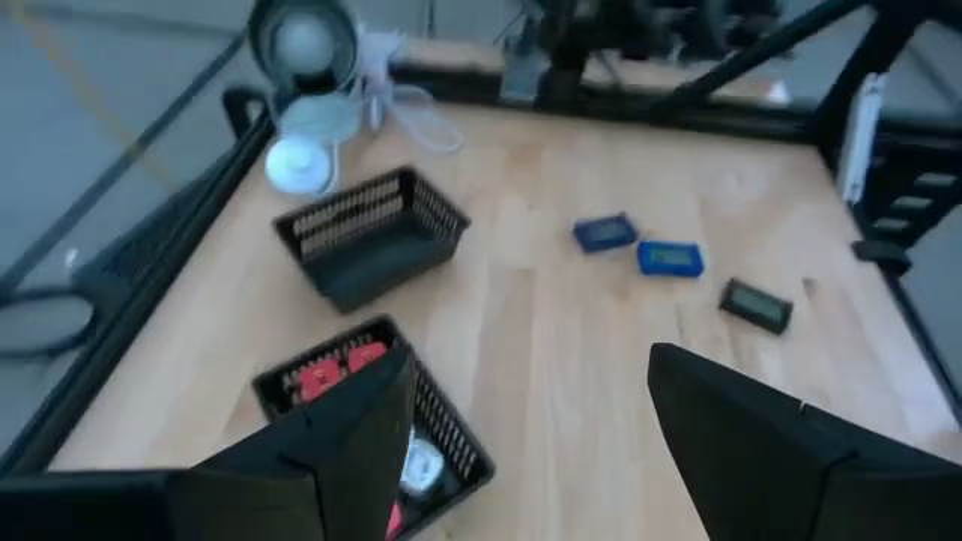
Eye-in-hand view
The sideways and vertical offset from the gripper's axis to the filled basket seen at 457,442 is 3.0 centimeters to the left and 17.4 centimeters down.
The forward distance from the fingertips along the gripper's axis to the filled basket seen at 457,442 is 18.7 centimeters.
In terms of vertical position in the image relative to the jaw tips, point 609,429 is further down.
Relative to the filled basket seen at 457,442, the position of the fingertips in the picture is higher.
